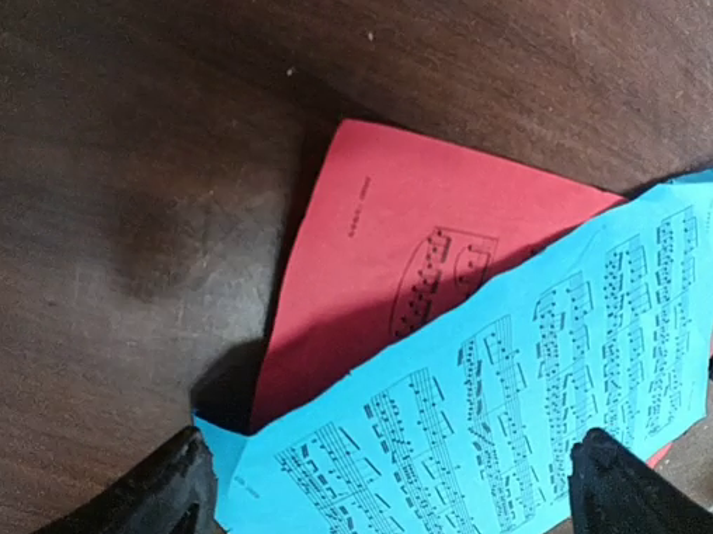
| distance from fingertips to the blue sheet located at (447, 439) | 4.4 inches |
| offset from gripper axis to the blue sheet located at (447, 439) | right by 0.9 inches, then down by 3.2 inches |
